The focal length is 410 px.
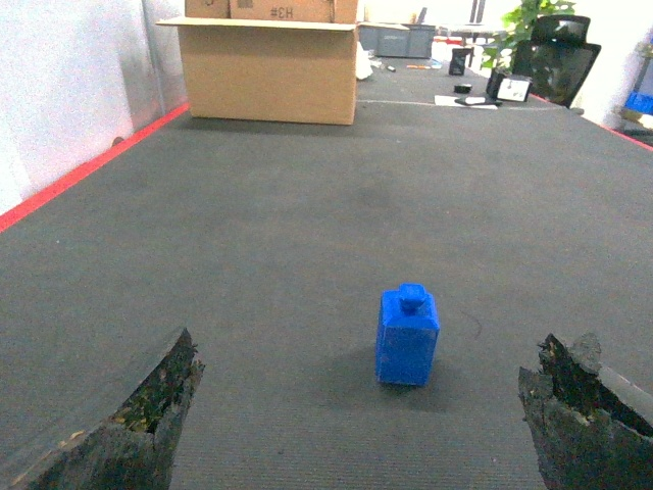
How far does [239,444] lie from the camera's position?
320 mm

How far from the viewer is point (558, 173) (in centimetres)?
89.5

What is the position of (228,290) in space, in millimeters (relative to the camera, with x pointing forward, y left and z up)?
(484, 127, -41)

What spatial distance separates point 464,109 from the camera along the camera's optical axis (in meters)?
1.411

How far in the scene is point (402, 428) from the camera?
336 mm

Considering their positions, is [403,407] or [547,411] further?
[403,407]

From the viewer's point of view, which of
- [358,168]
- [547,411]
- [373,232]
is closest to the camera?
[547,411]

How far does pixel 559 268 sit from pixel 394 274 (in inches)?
8.88

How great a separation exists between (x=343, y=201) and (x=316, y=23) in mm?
535

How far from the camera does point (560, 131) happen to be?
121.1cm

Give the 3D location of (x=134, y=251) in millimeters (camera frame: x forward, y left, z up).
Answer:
(554, 272, 5)

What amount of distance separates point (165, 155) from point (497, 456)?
33.31 inches

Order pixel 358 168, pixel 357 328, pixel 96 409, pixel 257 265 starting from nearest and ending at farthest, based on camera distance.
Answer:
pixel 96 409
pixel 357 328
pixel 257 265
pixel 358 168

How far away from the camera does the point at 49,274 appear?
50.3 cm

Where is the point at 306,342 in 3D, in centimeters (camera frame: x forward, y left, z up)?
(41.5, 3.0, -8.8)

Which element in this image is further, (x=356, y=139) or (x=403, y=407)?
(x=356, y=139)

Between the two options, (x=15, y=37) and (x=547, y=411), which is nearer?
(x=547, y=411)

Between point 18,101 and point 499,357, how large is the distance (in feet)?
2.706

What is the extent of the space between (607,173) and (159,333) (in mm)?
957

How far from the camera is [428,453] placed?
31.9 cm

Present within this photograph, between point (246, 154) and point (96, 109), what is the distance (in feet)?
1.101

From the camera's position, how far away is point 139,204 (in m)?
0.680

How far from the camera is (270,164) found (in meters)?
0.863
